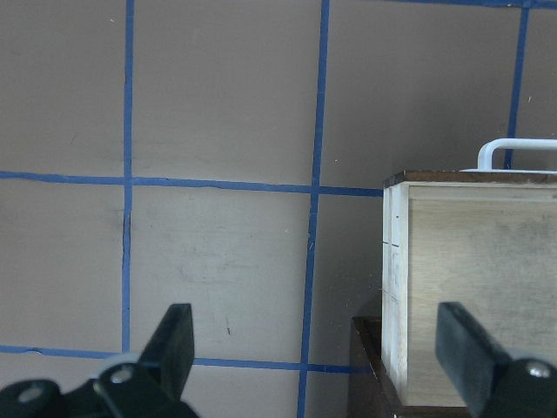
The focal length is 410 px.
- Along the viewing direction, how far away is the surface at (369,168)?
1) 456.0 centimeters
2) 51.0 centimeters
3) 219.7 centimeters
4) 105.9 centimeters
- 2
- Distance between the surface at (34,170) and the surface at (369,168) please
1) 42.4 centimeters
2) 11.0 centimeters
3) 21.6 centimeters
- 1
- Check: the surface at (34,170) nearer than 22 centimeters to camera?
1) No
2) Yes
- 1
